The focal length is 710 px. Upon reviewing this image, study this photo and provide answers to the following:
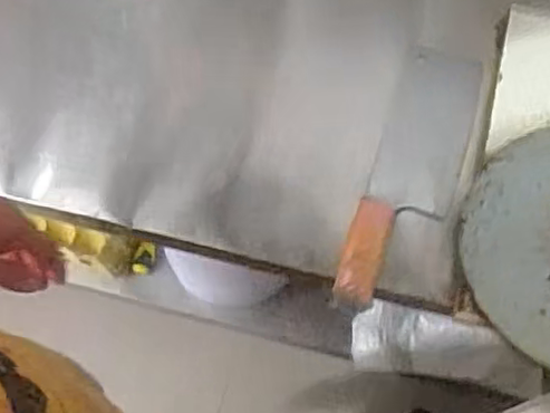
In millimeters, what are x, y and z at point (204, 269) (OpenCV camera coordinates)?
(-109, 99, 1118)

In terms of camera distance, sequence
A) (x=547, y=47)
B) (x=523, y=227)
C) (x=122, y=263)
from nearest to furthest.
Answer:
(x=523, y=227)
(x=547, y=47)
(x=122, y=263)

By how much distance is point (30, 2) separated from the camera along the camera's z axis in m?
0.771

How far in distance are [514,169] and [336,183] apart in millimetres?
167

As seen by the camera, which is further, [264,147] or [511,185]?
[264,147]

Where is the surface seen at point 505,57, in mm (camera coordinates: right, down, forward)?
(224, -145, 673)

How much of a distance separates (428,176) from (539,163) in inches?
3.93

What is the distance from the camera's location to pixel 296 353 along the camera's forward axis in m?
1.256

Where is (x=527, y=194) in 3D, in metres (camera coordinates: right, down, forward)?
(0.217, -0.010, 0.595)

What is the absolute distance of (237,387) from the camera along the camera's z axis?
1270 mm

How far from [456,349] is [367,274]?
1.715ft

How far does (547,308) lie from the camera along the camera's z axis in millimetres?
557

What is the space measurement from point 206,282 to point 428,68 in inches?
22.73

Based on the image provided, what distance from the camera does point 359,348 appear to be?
3.636 feet

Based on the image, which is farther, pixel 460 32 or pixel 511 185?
pixel 460 32

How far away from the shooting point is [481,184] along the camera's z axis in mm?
615

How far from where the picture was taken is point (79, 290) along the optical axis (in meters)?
1.222

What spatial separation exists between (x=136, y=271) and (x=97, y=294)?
82 mm

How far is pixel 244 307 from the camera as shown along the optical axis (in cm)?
114.6

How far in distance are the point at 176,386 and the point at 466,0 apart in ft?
2.717

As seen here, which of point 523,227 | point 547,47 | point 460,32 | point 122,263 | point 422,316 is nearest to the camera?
point 523,227

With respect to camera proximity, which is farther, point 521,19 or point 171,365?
point 171,365

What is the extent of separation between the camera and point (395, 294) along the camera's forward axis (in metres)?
0.622
